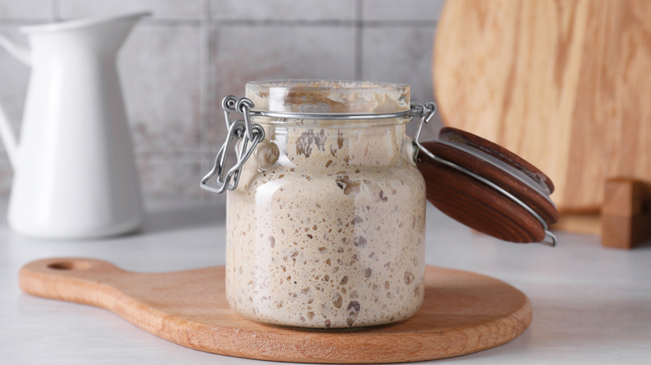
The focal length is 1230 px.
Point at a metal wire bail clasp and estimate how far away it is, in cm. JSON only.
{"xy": [241, 144], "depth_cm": 64.6}
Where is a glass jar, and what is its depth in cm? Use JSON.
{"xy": [328, 209], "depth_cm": 60.7}
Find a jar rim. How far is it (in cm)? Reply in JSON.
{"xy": [329, 96], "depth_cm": 61.6}
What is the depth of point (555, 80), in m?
0.936
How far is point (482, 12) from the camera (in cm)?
96.7
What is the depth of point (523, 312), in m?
0.665
